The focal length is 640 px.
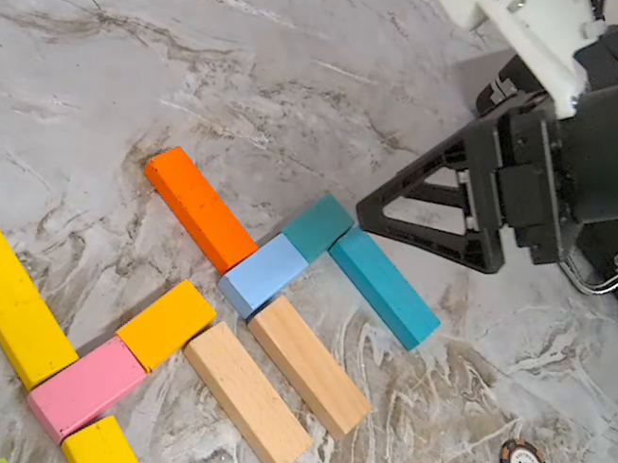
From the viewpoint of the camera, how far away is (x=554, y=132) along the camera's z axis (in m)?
0.32

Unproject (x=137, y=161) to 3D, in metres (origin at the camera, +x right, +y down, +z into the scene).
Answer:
(-0.122, -0.044, 0.441)

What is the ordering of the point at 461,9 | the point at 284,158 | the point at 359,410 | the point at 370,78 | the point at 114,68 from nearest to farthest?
the point at 461,9 < the point at 359,410 < the point at 114,68 < the point at 284,158 < the point at 370,78

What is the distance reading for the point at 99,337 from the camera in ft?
1.18

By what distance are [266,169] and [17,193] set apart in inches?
7.39

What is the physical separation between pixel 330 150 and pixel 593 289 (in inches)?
10.11

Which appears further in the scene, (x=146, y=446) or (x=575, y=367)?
(x=575, y=367)

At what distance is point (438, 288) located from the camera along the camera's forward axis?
515 millimetres

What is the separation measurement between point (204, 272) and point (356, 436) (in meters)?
0.14

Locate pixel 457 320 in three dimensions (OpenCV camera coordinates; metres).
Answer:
(0.109, 0.068, 0.507)

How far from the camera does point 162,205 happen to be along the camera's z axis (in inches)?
16.97

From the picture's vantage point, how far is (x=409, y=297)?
0.47m

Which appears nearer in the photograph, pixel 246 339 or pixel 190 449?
pixel 190 449

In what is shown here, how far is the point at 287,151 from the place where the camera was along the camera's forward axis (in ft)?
1.70

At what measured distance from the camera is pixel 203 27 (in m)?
0.55

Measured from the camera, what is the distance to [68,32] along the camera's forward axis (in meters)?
0.47

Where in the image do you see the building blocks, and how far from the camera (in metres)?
(6,308), 0.325 metres

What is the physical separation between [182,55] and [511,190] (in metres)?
0.30
